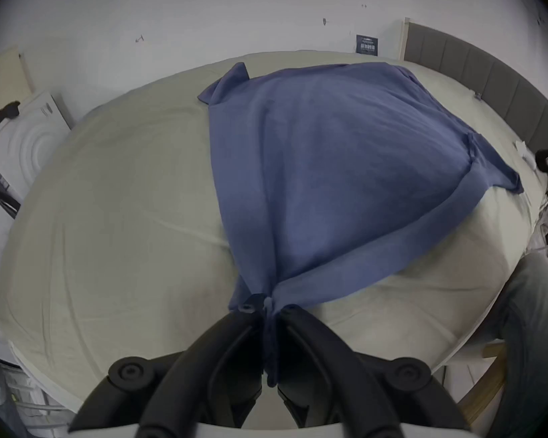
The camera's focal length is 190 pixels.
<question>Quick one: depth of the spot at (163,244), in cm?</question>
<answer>Its depth is about 15.5 cm.</answer>
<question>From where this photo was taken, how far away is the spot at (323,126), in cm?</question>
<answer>21.9 cm.</answer>
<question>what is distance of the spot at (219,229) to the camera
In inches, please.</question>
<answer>Estimated at 6.3 in.</answer>
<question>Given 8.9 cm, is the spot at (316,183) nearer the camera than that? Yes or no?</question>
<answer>No</answer>
